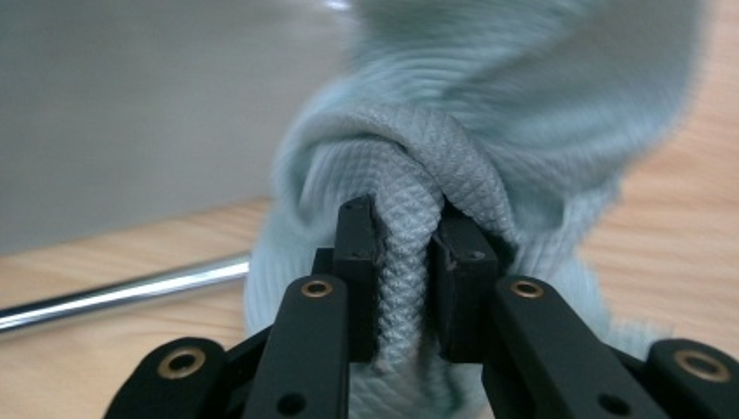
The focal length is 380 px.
The camera is separated from the bunched pale blue-green cloth @ (523, 105) by 9.7cm.
The grey fabric @ (462, 145) sits 8.6cm from the camera.
Looking through the camera, the spot at (183, 219) is about 14.2cm away.
distance from the grey fabric @ (462, 145) to the spot at (396, 311) is roughly 4.0cm
The estimated depth of the spot at (337, 292) from the camera is 6.8cm.
Along the viewing axis, the spot at (264, 77) lies beyond the spot at (600, 280) by 6.6cm.
Looking through the camera, the spot at (230, 154) is about 15.9cm away.
